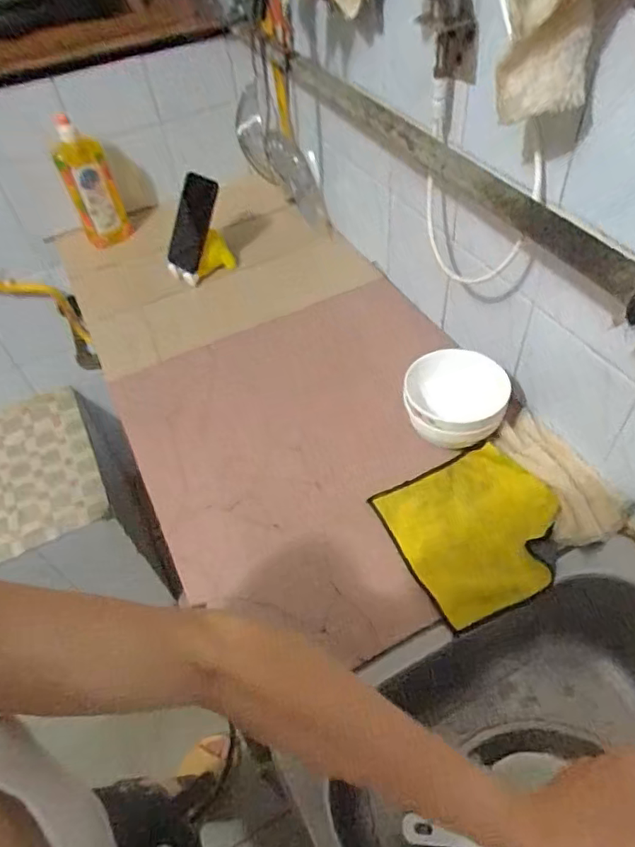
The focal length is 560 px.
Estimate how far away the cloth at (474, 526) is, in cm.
59.1
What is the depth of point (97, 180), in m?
0.934
